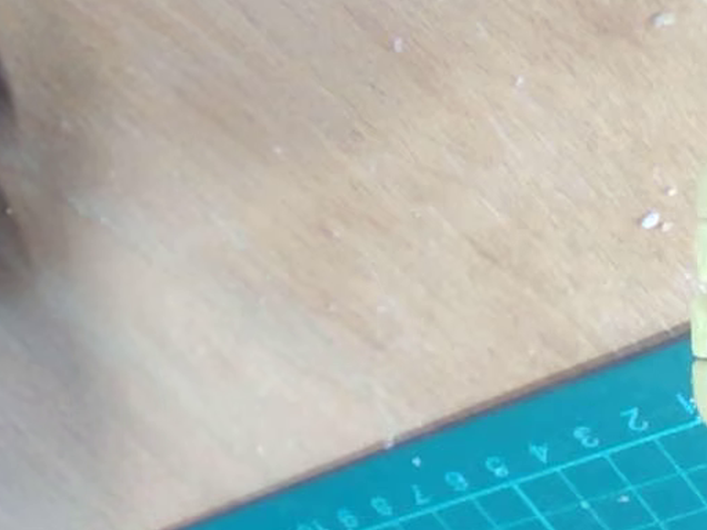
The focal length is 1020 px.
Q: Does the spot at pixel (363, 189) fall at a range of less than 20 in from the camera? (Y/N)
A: Y
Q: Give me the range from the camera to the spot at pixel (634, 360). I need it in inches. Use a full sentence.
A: The spot at pixel (634, 360) is at a depth of 11.6 in.
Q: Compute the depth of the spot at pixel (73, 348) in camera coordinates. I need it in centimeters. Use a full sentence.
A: The depth of the spot at pixel (73, 348) is 33.8 cm.
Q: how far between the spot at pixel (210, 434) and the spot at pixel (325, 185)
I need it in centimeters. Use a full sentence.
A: A string stretched from the spot at pixel (210, 434) to the spot at pixel (325, 185) would measure 10.5 cm.
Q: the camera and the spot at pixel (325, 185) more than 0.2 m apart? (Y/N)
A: Y
